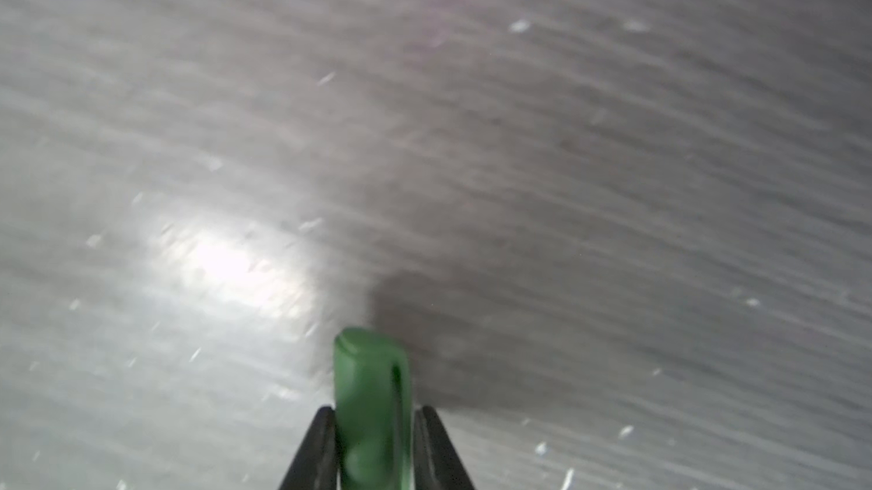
gripper-frame offset to the green pen located at (x=370, y=359) (millimeters): left 3, up 24, back 3
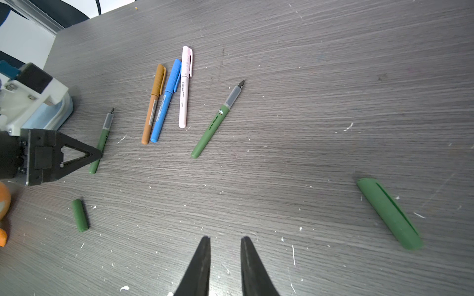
gripper-frame offset to the pale pink pen located at (x=186, y=66) (millimeters): left 72, up 80, forward 244
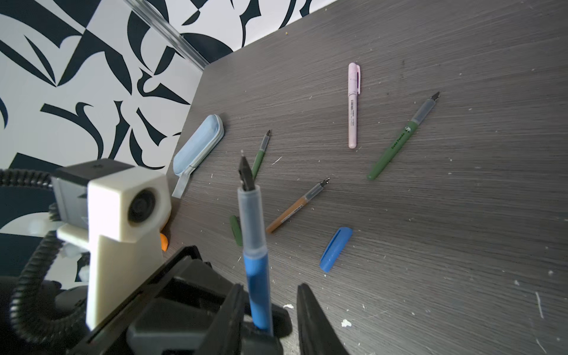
gripper-frame offset to the blue pen located at (x=255, y=250) (millimeters): left 9, up 23, forward 2
